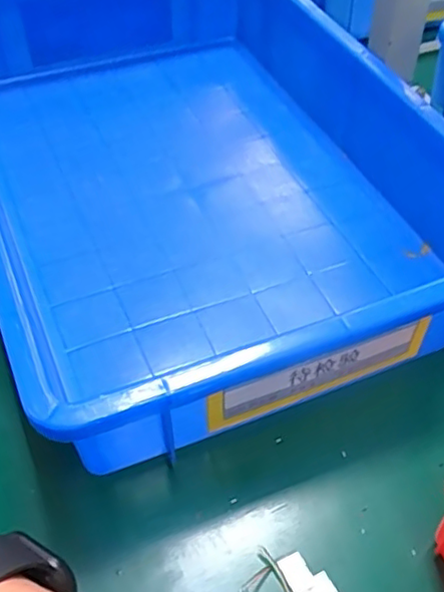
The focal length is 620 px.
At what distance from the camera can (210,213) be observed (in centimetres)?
44.8

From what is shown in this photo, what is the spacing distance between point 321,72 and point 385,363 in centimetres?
26.4

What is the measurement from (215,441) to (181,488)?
0.100ft

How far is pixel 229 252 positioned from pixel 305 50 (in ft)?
0.666

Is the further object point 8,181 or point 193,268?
point 8,181

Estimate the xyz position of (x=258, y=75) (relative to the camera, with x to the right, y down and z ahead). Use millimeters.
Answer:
(32, -193, 571)

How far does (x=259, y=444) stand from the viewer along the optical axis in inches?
12.87

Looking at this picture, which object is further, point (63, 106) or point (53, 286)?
point (63, 106)

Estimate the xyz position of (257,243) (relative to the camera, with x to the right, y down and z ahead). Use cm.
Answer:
(2.4, -3.5, 42.7)

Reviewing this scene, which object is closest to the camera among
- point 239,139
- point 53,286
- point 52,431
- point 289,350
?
point 52,431

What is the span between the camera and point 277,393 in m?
0.317

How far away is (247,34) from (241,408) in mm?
399

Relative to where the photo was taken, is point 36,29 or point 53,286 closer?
point 53,286

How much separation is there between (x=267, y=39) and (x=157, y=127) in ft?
0.452

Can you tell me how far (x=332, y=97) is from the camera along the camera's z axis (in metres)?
0.490

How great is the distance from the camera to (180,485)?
0.323m

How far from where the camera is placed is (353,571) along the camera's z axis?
0.280 meters

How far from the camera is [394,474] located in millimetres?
313

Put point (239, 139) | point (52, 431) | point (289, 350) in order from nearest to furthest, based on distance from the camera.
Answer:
point (52, 431) < point (289, 350) < point (239, 139)

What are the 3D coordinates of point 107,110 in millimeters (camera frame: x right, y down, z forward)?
(-93, -150, 532)

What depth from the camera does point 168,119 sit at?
1.718ft

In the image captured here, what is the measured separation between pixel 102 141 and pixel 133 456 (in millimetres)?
279

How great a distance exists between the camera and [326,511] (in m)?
0.301
